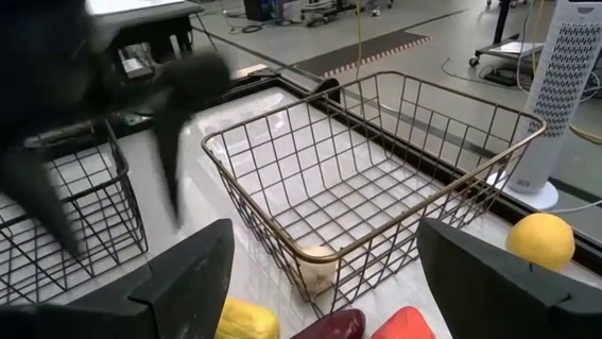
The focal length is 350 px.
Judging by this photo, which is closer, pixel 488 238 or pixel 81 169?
pixel 488 238

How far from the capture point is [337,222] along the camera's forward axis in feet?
1.417

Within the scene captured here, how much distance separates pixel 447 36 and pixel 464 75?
1.198m

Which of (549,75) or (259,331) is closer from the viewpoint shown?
(259,331)

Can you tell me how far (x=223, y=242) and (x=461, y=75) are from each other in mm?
3276

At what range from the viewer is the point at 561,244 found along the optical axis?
0.319 meters

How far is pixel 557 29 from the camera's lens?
124.6cm

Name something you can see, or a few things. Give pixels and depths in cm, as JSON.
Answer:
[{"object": "lighter basket", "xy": [376, 185], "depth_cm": 48.4}]

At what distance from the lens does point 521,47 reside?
2.939 meters

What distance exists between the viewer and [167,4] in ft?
3.514

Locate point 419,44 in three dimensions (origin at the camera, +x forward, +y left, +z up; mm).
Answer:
(3753, -1276, 1347)

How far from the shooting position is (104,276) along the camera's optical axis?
1.318 feet

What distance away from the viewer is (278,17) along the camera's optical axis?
17.219ft

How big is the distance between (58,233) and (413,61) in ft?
11.652

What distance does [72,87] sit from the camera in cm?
15.3

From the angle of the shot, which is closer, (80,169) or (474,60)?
(80,169)

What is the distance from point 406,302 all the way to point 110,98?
1.006 ft

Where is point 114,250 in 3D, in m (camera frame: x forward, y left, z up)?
(0.432, 0.239, -0.103)
